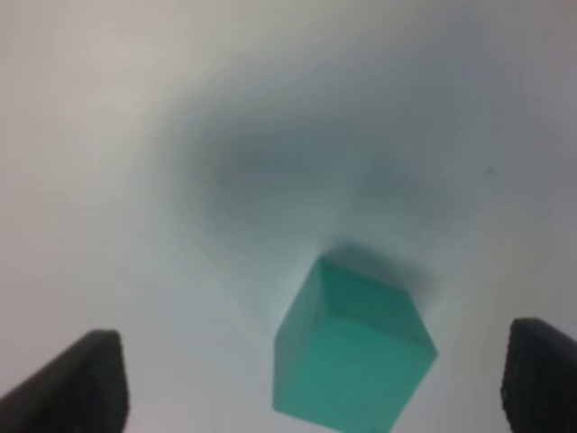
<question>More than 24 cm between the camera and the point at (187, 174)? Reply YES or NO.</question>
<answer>NO</answer>
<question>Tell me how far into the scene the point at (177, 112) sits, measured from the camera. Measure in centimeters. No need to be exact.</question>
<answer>18 cm</answer>
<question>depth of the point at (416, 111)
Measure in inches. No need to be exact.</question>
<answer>7 in</answer>
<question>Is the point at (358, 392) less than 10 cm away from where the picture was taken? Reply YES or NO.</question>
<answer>NO</answer>
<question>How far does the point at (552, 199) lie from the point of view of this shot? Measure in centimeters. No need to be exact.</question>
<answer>19 cm</answer>
